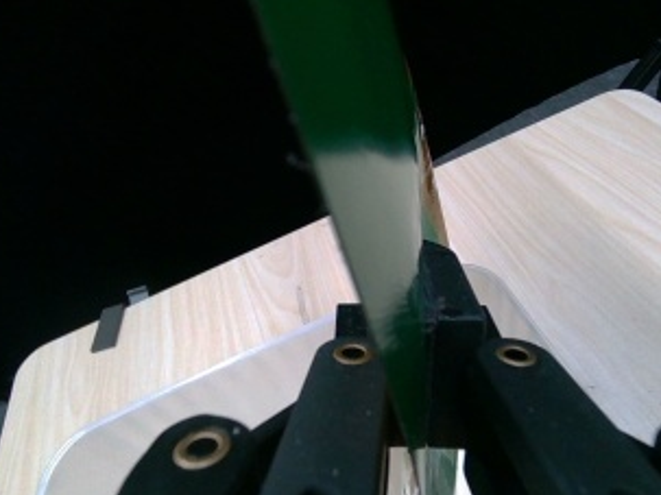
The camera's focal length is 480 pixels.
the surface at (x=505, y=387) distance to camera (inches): 2.5
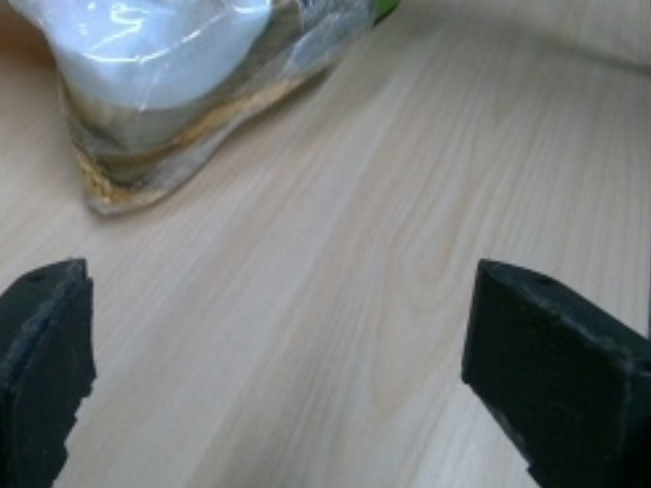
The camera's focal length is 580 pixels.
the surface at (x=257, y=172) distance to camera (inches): 8.4
